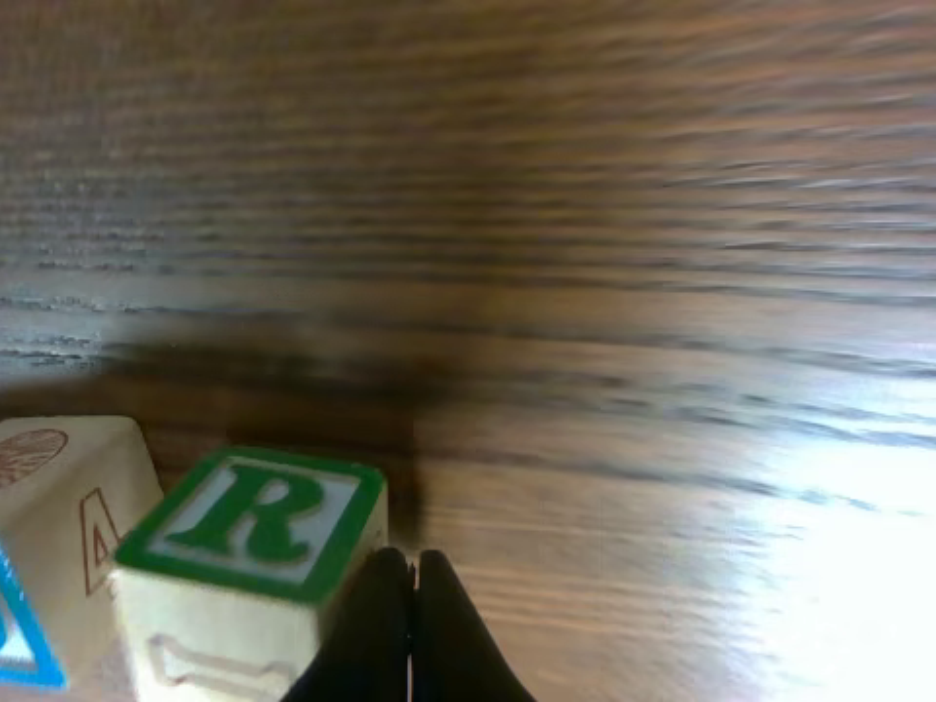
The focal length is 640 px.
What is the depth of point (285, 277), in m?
0.091
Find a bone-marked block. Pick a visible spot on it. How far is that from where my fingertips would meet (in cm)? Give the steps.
Where the fingertips would meet: at (406, 581), depth ≈ 9.5 cm
Bone-marked block: at (242, 556), depth ≈ 8.1 cm
Forward = object depth − fingertip depth = 8.1 − 9.5 = -1.4 cm
Right of the fingertips ≈ -2.1 cm
Down from the fingertips ≈ -0.8 cm
Distance = √(forward² + right² + down²) = √((-1.4)² + (-2.1)² + (-0.8)²) = 2.6 cm
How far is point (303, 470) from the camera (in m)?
0.095
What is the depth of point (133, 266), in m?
0.096
